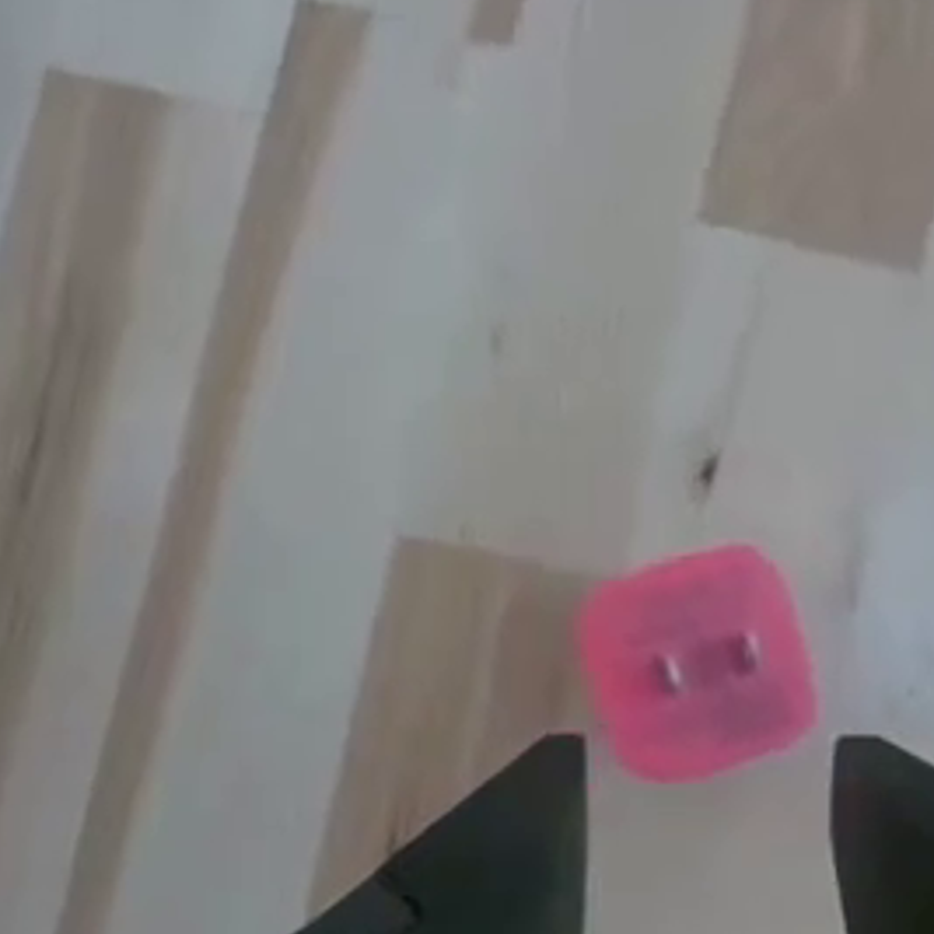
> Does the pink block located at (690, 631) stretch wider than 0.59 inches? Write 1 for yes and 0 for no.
1
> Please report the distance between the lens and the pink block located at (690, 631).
18.0 centimeters
